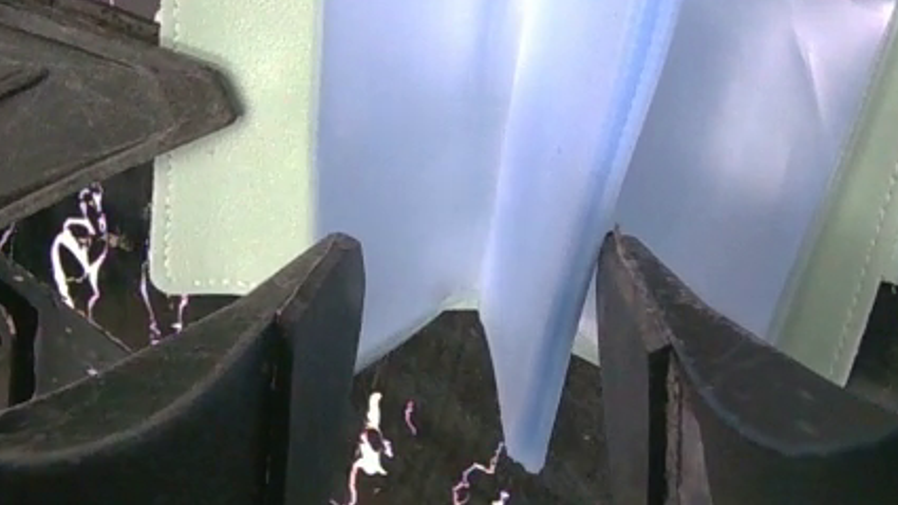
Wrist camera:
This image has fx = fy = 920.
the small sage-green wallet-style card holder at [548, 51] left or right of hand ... right
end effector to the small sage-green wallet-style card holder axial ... 3.7 cm
